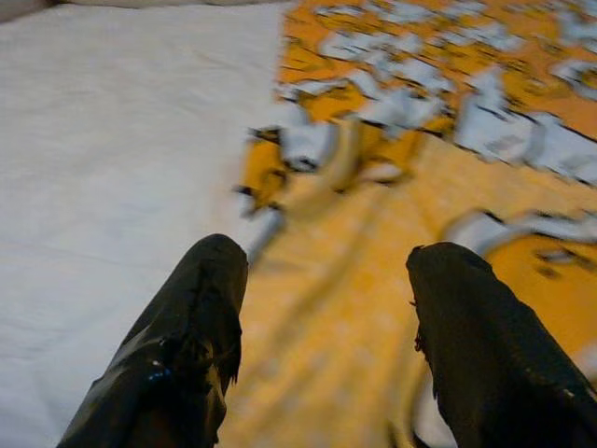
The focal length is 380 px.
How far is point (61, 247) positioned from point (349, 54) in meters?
0.566

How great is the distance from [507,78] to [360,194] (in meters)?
0.380

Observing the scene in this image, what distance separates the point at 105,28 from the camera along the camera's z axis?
0.893 meters

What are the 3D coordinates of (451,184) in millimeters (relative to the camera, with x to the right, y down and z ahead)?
(144, -33, 353)

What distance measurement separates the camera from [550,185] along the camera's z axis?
0.358 metres

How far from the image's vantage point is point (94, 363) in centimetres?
25.6

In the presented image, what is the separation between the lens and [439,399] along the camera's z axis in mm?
81

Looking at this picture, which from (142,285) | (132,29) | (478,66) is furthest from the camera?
(132,29)

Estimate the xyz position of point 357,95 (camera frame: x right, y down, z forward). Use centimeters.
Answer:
(8.3, -17.1, 52.3)

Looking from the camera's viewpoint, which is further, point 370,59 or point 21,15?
point 21,15

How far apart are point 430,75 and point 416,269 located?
1.825ft

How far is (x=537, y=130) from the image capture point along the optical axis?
0.439 metres

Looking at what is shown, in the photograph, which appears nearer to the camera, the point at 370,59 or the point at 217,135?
the point at 217,135

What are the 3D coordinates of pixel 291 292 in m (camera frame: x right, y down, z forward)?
(-0.004, 0.049, 0.255)

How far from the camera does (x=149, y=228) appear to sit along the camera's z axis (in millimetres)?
348

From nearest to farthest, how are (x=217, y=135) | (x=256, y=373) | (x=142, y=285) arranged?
(x=256, y=373) → (x=142, y=285) → (x=217, y=135)

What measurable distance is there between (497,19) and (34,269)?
1.038 meters

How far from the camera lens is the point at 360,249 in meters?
0.285

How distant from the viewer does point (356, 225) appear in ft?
0.981

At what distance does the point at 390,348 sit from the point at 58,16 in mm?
1187

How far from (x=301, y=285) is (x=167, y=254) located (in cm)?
13.0

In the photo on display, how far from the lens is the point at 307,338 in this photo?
0.789 ft

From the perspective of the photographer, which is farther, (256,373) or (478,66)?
(478,66)
